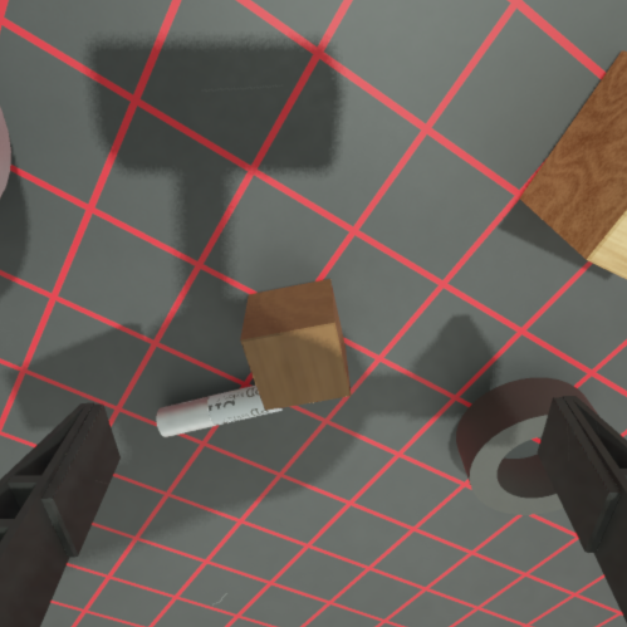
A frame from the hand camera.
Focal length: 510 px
How far back from the lens is the battery at column 210, row 411?
Approximately 17.5cm.
What's the depth of the surface at column 236, row 540 in this frame?
Estimated at 22.8cm.
Checking: how far is the block at column 295, row 346 from my camera right now?
14.1cm.
Does the surface at column 470, row 74 lie farther from the camera than the surface at column 427, row 578? Reply YES or NO.
NO
What's the z-distance of the surface at column 138, row 202 from the camera?
14.6cm from the camera.
The surface at column 136, row 40 is how far from the camera?
Looks like 12.5cm.
Distance of the surface at column 515, row 298 relative to the battery at column 210, row 411?
10.9cm or so.
Between the surface at column 451, row 118 and the surface at column 515, row 298, what's closest to the camera?
the surface at column 451, row 118
